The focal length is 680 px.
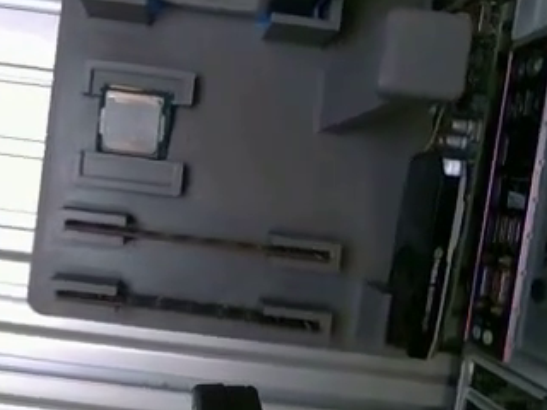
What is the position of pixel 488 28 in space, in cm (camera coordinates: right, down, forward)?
(8.9, -7.4, 30.1)

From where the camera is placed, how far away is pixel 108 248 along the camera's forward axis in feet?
1.144

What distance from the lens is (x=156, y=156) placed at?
1.152 feet

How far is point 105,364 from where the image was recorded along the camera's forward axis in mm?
361

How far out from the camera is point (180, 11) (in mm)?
353

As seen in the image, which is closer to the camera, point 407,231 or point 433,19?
point 433,19

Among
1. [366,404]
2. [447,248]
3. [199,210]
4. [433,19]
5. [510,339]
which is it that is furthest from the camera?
[366,404]

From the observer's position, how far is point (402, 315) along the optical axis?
321mm

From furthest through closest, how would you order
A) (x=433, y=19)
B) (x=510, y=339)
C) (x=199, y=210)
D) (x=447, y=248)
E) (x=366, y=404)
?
(x=366, y=404) → (x=199, y=210) → (x=510, y=339) → (x=447, y=248) → (x=433, y=19)

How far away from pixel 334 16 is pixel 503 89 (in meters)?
0.110

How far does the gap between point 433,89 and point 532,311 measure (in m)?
0.138

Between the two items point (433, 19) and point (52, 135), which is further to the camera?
point (52, 135)

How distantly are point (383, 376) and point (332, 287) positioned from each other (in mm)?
61

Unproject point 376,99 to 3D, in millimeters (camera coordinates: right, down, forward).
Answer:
(37, -39, 258)

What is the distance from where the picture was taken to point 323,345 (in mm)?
373

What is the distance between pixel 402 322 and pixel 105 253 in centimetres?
15.2

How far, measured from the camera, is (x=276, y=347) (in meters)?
0.374

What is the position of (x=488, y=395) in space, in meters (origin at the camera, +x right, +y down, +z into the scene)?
(0.104, 0.094, 0.347)

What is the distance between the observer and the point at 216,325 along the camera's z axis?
35.9 cm

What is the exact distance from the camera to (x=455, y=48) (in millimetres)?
234

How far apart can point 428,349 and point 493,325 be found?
0.190ft

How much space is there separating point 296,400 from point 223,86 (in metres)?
0.177
